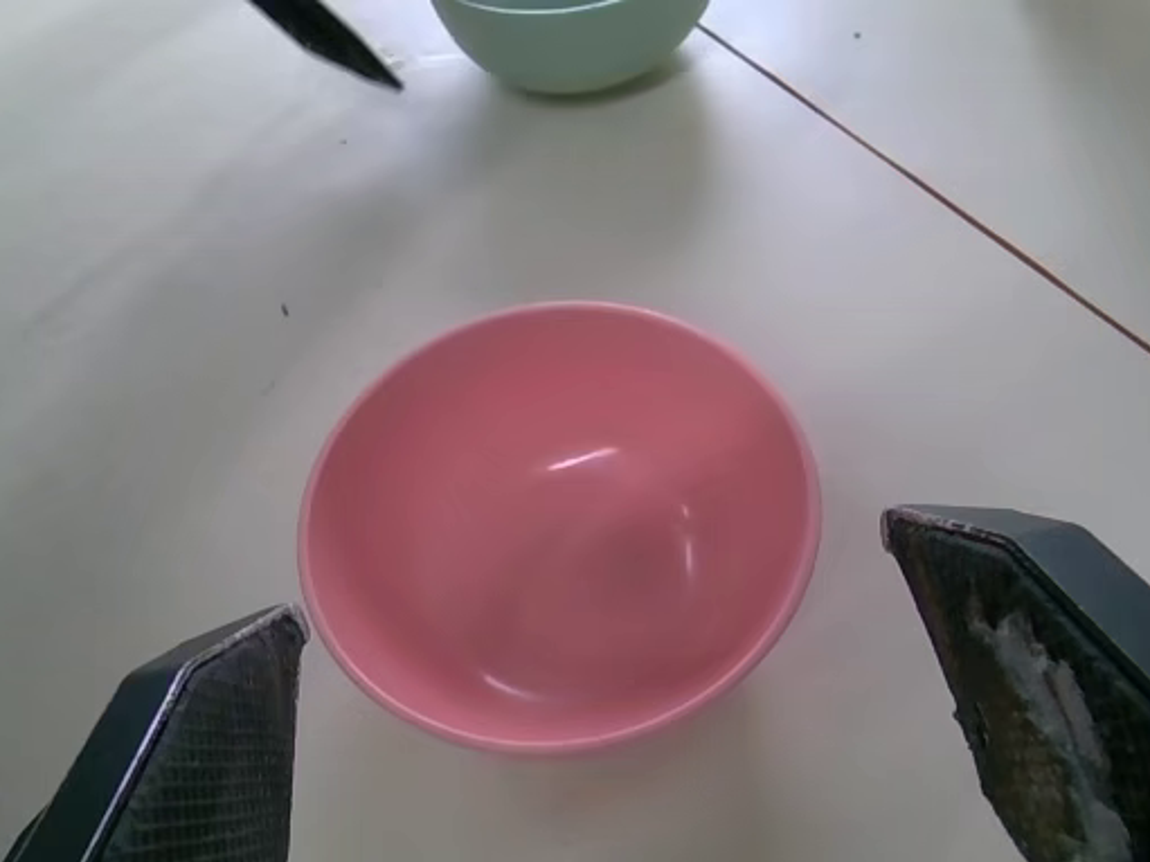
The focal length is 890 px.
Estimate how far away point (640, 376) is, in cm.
25.6
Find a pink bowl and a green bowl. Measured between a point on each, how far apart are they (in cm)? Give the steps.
Pink bowl: at (563, 512), depth ≈ 25.9 cm
Green bowl: at (595, 46), depth ≈ 33.7 cm
Gap across the image ≈ 18.2 cm
Depth gap = 33.7 − 25.9 = 7.8 cm
Straight-line distance = √(gap across the image² + depth gap²) = √(18.2² + 7.8²) = 19.8 cm
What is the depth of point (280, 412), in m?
0.310
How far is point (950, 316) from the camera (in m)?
0.288
